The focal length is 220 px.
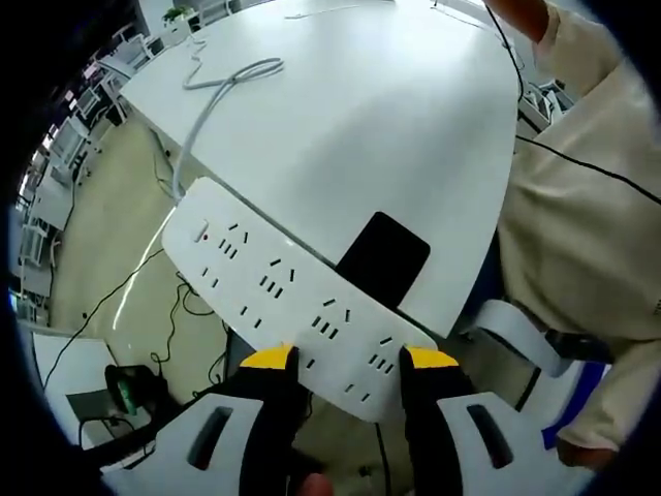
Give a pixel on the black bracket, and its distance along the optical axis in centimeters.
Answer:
(385, 259), 14.7 centimeters

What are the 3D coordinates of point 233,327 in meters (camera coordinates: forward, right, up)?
(0.123, -0.073, -0.052)

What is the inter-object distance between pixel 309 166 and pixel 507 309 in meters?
0.316

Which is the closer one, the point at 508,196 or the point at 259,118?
the point at 259,118

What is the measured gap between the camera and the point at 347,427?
0.722m

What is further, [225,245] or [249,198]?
[249,198]

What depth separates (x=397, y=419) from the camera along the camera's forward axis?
110 millimetres

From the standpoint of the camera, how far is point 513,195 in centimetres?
28.6

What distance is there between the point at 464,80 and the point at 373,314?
37.6 centimetres

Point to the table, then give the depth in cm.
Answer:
(363, 114), 18.6 cm

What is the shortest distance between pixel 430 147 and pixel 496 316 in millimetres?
248

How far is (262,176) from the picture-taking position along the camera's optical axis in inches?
6.40

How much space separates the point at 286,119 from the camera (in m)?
0.181

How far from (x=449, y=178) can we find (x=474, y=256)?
0.072 metres

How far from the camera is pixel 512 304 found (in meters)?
0.265

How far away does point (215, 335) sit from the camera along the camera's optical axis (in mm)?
789

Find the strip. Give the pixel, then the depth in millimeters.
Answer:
(290, 296), 127 millimeters

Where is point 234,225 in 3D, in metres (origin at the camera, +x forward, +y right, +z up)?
(0.137, -0.077, 0.015)

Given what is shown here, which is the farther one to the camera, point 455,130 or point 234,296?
point 455,130

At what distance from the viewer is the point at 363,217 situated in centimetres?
15.6
